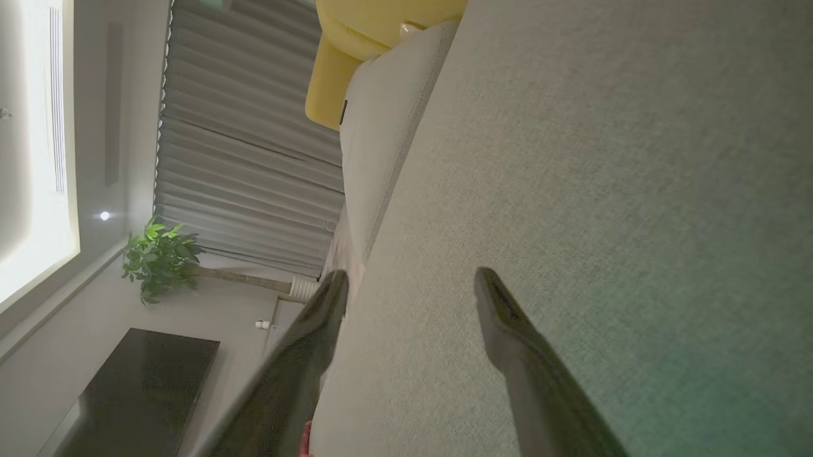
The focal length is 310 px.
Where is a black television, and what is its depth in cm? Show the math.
Location: (140, 387)
Edges: (90, 382), (189, 419)
Span in the image = √((189 − 90)² + (419 − 382)²) = 106 px
Real span ≈ 76.3 cm
Distance from the camera = focal length × real span ÷ span in the image = 310 × 76.3 ÷ 106 = 223.1 cm
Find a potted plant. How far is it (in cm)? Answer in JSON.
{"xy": [159, 256], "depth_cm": 303.0}
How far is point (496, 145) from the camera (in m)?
0.203
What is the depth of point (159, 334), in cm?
268.5
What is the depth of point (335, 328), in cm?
8.9
